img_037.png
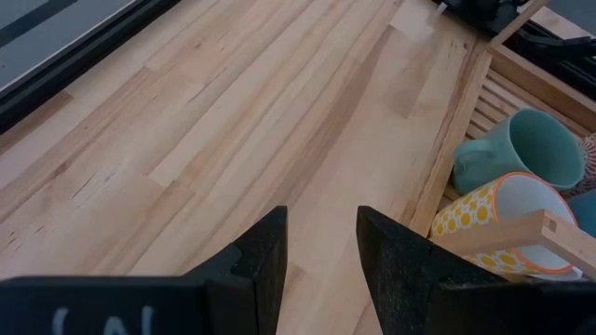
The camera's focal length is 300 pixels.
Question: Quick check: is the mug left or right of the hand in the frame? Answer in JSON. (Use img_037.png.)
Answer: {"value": "right"}

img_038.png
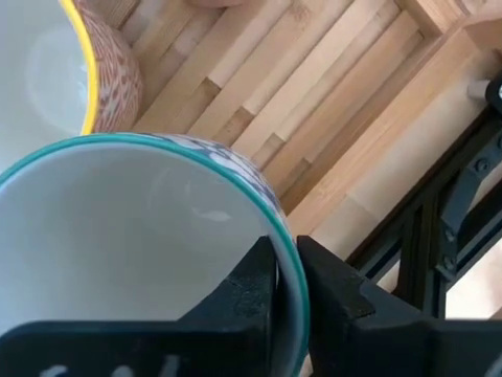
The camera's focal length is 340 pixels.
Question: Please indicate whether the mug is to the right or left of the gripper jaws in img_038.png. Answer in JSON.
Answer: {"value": "left"}

